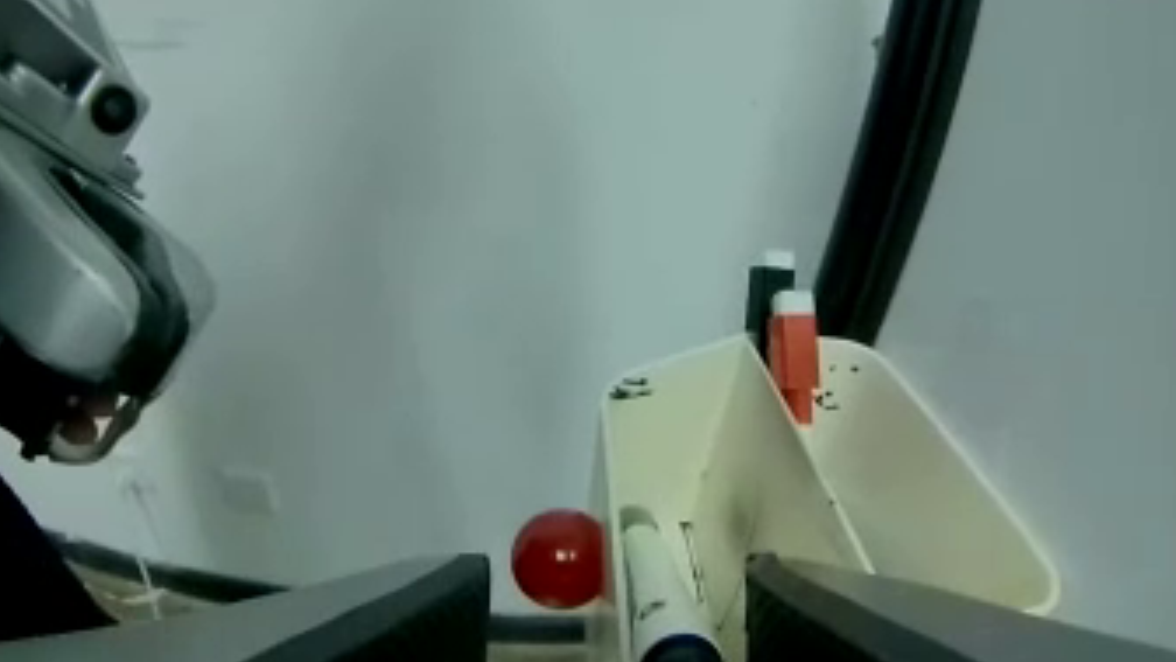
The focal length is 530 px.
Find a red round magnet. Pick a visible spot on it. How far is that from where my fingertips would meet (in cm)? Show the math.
Where the fingertips would meet: pixel (581, 544), depth ≈ 10.7 cm
Red round magnet: pixel (561, 555), depth ≈ 14.0 cm
Forward = object depth − fingertip depth = 14.0 − 10.7 = 3.3 cm
Right of the fingertips ≈ -0.8 cm
Down from the fingertips ≈ 2.0 cm
Total distance = √(forward² + right² + down²) = √(3.3² + (-0.8)² + 2.0²) = 3.9 cm
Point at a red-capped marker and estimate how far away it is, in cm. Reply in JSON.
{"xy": [796, 359], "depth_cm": 15.8}
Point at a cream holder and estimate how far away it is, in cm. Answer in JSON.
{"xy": [897, 488], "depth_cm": 16.0}
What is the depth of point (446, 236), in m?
0.610
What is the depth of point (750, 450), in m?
0.168
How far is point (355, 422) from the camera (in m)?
0.709
